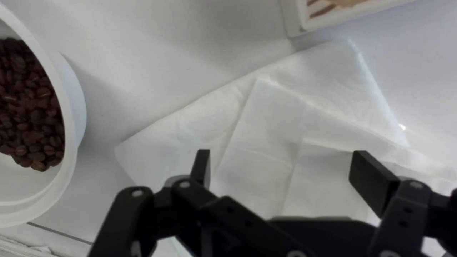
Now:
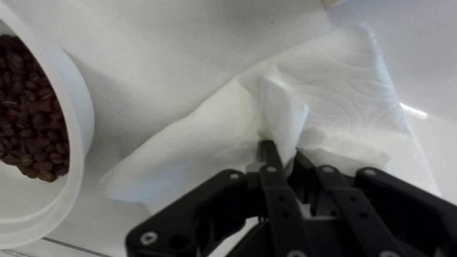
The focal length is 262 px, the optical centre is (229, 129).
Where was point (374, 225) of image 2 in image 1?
on the gripper
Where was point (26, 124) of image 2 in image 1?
[23, 118]
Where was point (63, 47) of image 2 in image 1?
[62, 52]
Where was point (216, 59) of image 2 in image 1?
[197, 72]
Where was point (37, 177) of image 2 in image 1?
[29, 167]
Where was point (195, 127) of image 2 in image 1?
[175, 129]
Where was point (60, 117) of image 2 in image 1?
[55, 114]
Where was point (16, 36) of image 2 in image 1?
[21, 40]
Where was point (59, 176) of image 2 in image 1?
[50, 166]
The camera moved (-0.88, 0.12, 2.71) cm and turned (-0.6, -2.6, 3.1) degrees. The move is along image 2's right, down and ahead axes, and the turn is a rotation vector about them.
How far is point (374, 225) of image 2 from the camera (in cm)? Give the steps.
In image 1: it moves with the camera, so can't triangulate
Estimated depth ≈ 8.2 cm
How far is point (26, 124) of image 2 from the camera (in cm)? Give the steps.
In image 1: (23, 118)
Lens distortion: small
Corrected for the turn = (23, 118) rotated by (0.6, 2.6, -3.1) degrees = (41, 126)
Shift in x = 41 − 26 = 15 px
Pixels from centre = 41 − 229 = -188 px
Depth = (focal length × move right − pixels from centre × move ahead) ÷ shift = (262 × (-0.88) − (-188) × 2.71) ÷ 15 = (-230.56 − (-509.48)) ÷ 15 = 278.92 ÷ 15 = 18.6 cm
